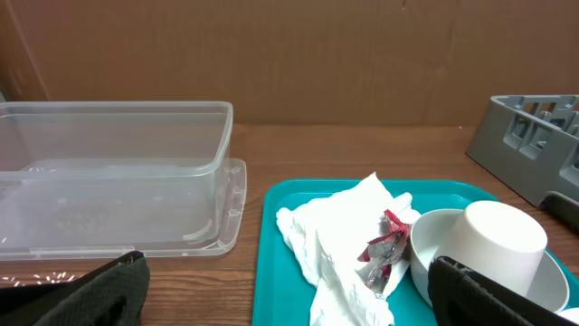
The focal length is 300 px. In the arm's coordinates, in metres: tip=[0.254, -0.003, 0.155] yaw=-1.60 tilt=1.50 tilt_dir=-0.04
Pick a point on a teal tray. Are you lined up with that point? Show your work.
Teal tray: pixel (280, 272)
Where the gripper would land, going straight down: below the picture
Offset right in the picture: about -0.003 m
Offset up in the picture: about 0.130 m
Picture right, in the arm's axes = (cos(yaw), sin(yaw)) = (cos(-1.60), sin(-1.60)) = (-0.029, -1.000)
Picture up, in the arm's axes = (-sin(yaw), cos(yaw)) = (1.000, -0.029)
Move = offset right * picture right + offset up * picture up = -0.003 * (-0.029, -1.000) + 0.130 * (1.000, -0.029) = (0.130, -0.001) m
New position = tip + move = (0.254, -0.003) + (0.130, -0.001) = (0.384, -0.004) m
Distance to move = sqrt(0.130^2 + (-0.001)^2) = 0.130 m
Lined up (within 0.02 m)? 0.130 >= 0.02, so no
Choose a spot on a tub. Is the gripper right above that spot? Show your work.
Tub: pixel (113, 172)
Where the gripper would land, going straight down: below the picture
Offset right in the picture: about -0.150 m
Offset up in the picture: about 0.150 m
Picture right, in the arm's axes = (cos(yaw), sin(yaw)) = (cos(-1.60), sin(-1.60)) = (-0.029, -1.000)
Picture up, in the arm's axes = (-sin(yaw), cos(yaw)) = (1.000, -0.029)
Move = offset right * picture right + offset up * picture up = -0.150 * (-0.029, -1.000) + 0.150 * (1.000, -0.029) = (0.154, 0.146) m
New position = tip + move = (0.254, -0.003) + (0.154, 0.146) = (0.408, 0.143) m
Distance to move = sqrt(0.154^2 + 0.146^2) = 0.212 m
Lined up (within 0.02 m)? 0.212 >= 0.02, so no
